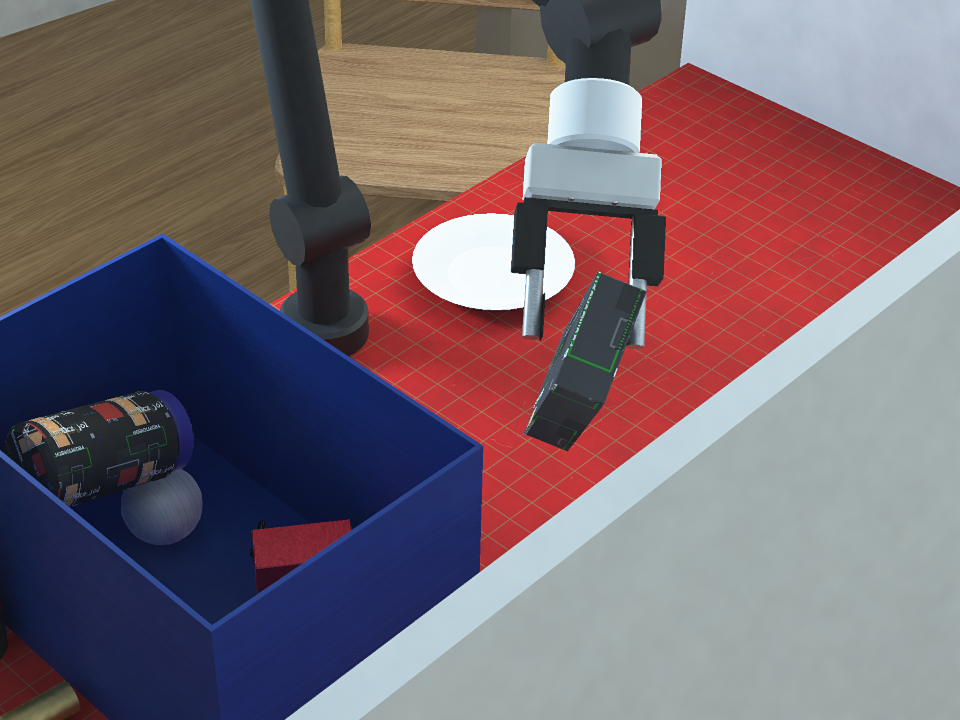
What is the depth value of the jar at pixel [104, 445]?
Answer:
4.7 ft
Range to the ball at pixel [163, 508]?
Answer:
4.9 ft
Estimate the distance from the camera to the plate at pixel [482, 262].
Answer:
6.2 ft
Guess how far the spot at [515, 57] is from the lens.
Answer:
10.0 ft
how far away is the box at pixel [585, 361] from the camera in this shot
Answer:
4.2 ft
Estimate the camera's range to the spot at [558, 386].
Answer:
4.2 ft
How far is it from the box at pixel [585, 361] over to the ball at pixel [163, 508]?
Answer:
1.4 ft
